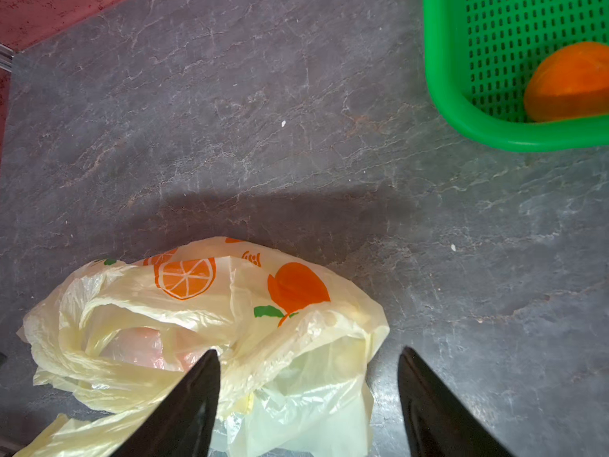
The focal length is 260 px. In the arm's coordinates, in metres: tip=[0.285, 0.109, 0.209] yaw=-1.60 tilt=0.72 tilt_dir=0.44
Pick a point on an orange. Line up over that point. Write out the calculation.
Orange: pixel (577, 81)
Going straight down, the gripper lands at: (373, 296)
Offset right in the image ≈ 0.162 m
Offset up in the image ≈ 0.156 m
Image right, in the arm's axes = (cos(yaw), sin(yaw)) = (cos(-1.60), sin(-1.60)) = (-0.029, -1.000)
Image up, in the arm's axes = (-sin(yaw), cos(yaw)) = (1.000, -0.029)
Move = offset right × image right + offset up × image up = 0.162 × (-0.029, -1.000) + 0.156 × (1.000, -0.029) = (0.151, -0.167) m
Target = tip + move = (0.285, 0.109) + (0.151, -0.167) = (0.436, -0.058) m
Length of the move = √(0.151² + (-0.167)²) = 0.225 m
Lined up before moving (within 0.02 m)? 0.225 ≥ 0.02, so no
